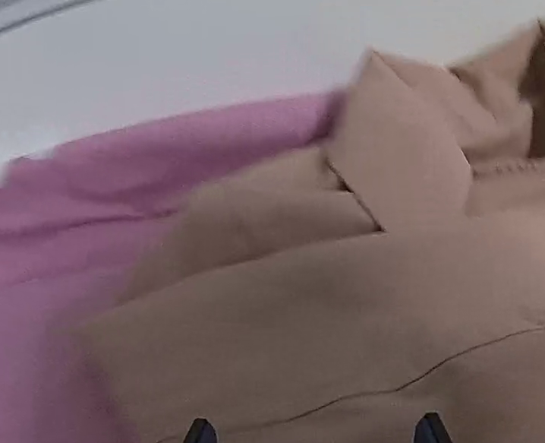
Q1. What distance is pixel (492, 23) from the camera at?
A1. 0.269 m

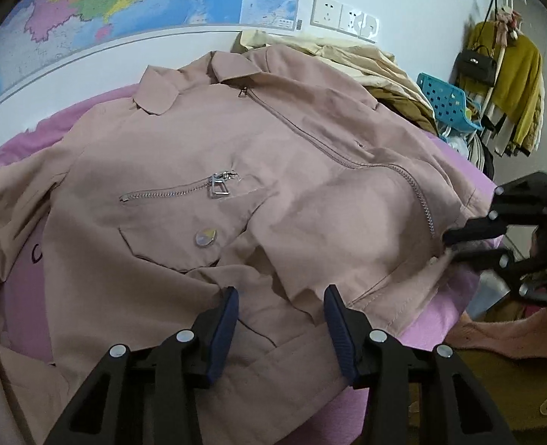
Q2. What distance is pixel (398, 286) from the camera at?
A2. 0.122 m

